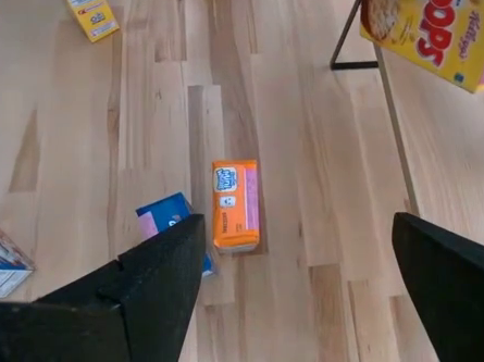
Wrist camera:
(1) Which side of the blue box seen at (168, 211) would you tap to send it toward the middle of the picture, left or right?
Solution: Left.
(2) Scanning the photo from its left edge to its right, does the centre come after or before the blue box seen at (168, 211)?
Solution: After.
